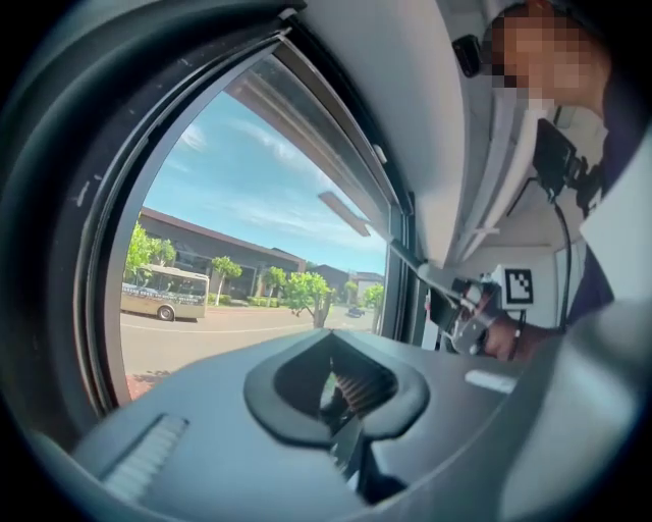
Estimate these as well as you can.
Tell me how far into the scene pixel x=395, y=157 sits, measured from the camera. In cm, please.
The camera is 52.5 cm from pixel x=395, y=157.
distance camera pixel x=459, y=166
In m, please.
It's roughly 0.462 m from the lens.
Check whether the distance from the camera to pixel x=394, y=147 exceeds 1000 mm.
no
